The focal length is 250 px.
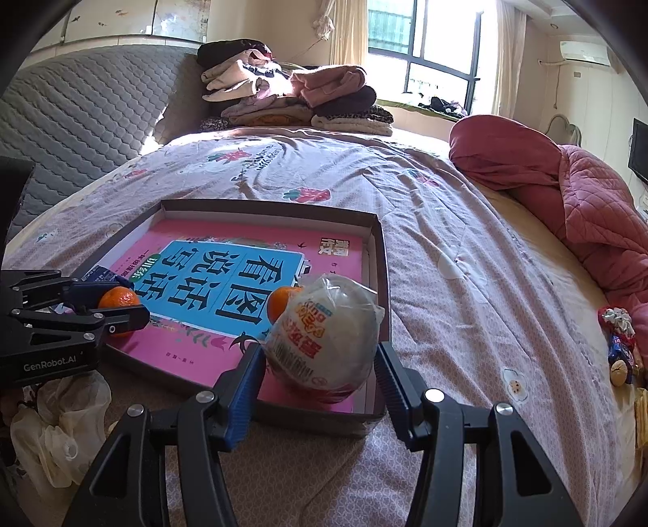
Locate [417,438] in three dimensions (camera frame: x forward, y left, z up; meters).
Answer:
(0.063, -0.030, -0.048)

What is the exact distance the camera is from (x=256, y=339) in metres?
0.165

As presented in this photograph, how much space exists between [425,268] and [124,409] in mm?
295

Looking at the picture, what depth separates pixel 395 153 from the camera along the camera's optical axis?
0.585 m

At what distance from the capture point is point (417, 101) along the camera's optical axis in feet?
7.027

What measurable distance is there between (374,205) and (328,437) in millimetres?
321

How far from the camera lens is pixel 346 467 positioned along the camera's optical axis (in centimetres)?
10.8

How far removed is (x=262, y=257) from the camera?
242 millimetres

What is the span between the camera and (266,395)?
136 millimetres

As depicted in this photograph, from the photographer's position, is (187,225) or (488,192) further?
(488,192)

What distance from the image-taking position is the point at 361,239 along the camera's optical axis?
273 mm

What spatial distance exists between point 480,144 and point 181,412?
32.88 inches

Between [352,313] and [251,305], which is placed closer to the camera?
[352,313]

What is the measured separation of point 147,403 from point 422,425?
0.158m

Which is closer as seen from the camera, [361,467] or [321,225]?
[361,467]

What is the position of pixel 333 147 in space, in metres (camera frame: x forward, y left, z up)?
(0.607, -0.031, 0.373)

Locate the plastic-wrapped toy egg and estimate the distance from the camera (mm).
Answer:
[324,332], 100 mm

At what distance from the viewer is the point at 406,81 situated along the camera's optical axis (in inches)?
88.63
